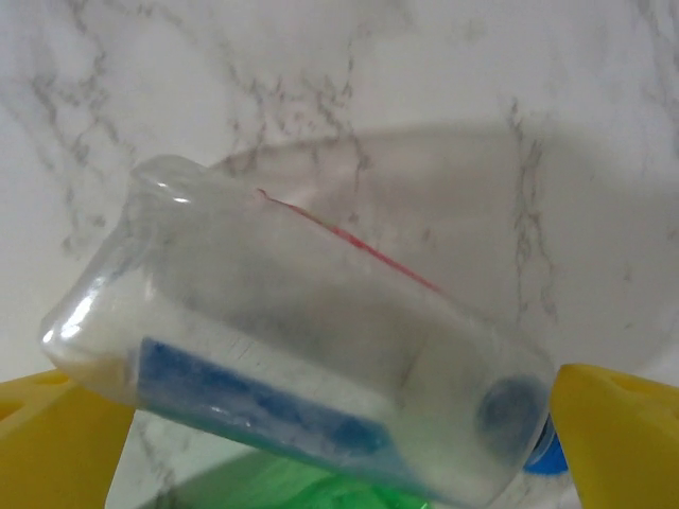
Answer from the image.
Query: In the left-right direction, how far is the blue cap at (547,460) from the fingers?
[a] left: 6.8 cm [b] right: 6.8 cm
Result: [b]
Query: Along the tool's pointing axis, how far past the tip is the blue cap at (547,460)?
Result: 1.7 cm.
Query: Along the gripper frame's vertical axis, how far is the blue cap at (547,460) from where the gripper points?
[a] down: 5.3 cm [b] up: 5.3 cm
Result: [a]
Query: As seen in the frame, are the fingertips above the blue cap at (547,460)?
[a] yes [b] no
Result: [a]
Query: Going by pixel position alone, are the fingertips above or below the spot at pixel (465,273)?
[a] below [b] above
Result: [a]
